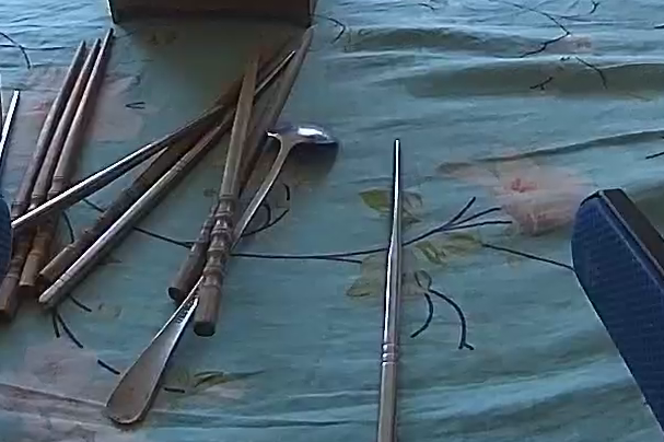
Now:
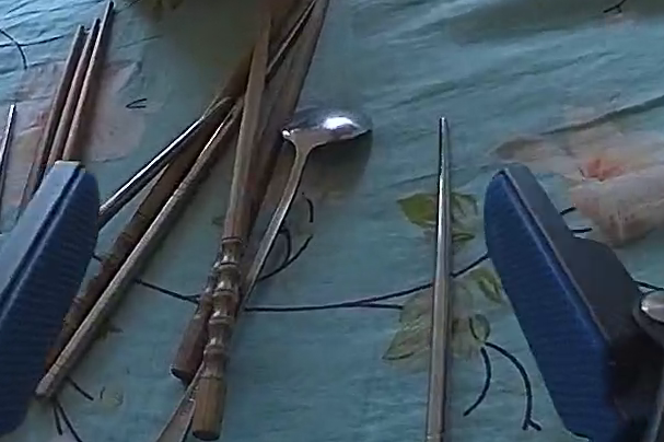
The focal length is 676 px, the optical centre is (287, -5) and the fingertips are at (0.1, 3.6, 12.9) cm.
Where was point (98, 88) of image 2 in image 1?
[100, 89]
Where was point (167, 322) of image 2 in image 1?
[162, 259]
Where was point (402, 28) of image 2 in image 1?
[365, 80]
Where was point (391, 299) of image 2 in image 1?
[352, 256]
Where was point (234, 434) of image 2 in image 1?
[222, 339]
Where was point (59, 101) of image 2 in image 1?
[63, 94]
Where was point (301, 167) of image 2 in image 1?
[283, 160]
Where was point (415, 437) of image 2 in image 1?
[372, 350]
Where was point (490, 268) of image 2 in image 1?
[432, 242]
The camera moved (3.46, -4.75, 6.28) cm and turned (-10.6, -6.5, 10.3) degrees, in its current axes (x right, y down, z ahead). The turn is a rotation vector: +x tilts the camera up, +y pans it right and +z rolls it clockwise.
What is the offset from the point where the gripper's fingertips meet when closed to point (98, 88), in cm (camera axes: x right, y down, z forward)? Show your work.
Match in image 1: (100, 89)
Lens distortion: small
With the camera's turn undone = (100, 89) rotated by (10.6, 6.5, -10.3) degrees = (190, -13)
Shift in y = -13 - 88 = -101 px
Pixels from centre = -13 - (-5) = -8 px
Depth = (focal length * move down - pixels from centre * move ahead) / shift = (676 * (-4.75) - (-8) * 6.28) / (-101) = (-3211 - (-50.24)) / (-101) = -3160.76 / (-101) = 31.3 cm
Right of the camera ≈ -9.0 cm
Down from the camera ≈ 4.5 cm
From the fingertips = (right, down, depth) - fingertips = (-9.0, 4.5, 31.3) - (0.1, 3.6, 12.9) = (-9.1, 0.9, 18.4) cm
Would the fingertips close on that exact spot? no
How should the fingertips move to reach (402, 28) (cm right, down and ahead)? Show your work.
Match in image 1: (365, 80)
Lens distortion: small
With the camera's turn undone = (365, 80) rotated by (10.6, 6.5, -10.3) degrees = (446, -67)
Shift in y = -67 - 28 = -95 px
Pixels from centre = -67 - (-5) = -62 px
Depth = (focal length * move down - pixels from centre * move ahead) / shift = (676 * (-4.75) - (-62) * 6.28) / (-95) = (-3211 - (-389.36)) / (-95) = -2821.64 / (-95) = 29.7 cm
Right of the camera = (x - centre x) * depth / focal length = (402 - 287) * 29.7 / 676 = 5.1 cm
Down from the camera = (y - centre y) * depth / focal length = (28 - (-5)) * 29.7 / 676 = 1.4 cm
From the fingertips = (right, down, depth) - fingertips = (5.1, 1.4, 29.7) - (0.1, 3.6, 12.9) = (5.0, -2.2, 16.8) cm
Would the fingertips close on that exact spot? no
